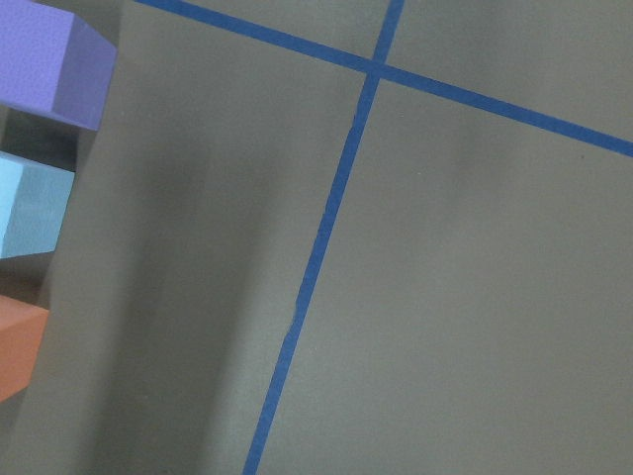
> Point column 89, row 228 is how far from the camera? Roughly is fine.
336 mm
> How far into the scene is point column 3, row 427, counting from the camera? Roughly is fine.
342 mm
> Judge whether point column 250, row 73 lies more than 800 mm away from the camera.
no
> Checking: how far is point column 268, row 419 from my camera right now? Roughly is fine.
343 mm
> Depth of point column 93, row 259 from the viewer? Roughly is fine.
337 mm
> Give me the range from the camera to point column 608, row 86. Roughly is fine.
332 mm
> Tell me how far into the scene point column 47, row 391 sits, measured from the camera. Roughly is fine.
341 mm
